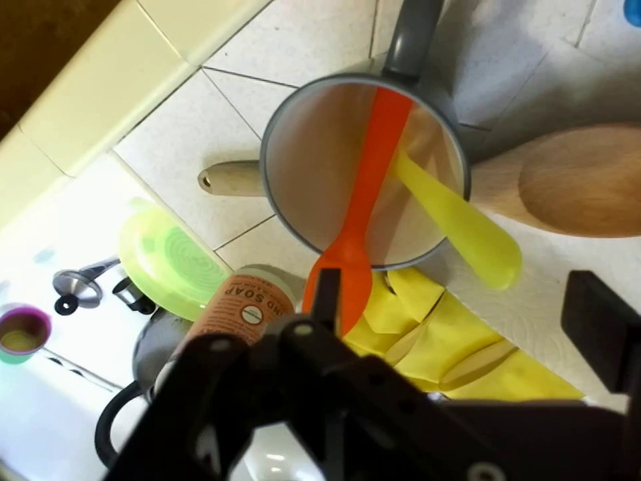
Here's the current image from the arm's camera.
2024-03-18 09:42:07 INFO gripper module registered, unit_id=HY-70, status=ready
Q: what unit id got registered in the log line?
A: the unit id is HY-70.
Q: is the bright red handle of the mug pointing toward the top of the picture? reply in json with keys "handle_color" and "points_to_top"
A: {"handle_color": "grey, not bright red", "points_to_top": true}
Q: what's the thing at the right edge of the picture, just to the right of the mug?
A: a wooden spoon
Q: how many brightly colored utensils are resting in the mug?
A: there are two of them.
Q: Is the orange spoon at (357, 230) in excess of 10 centimeters from the lens?
A: Yes
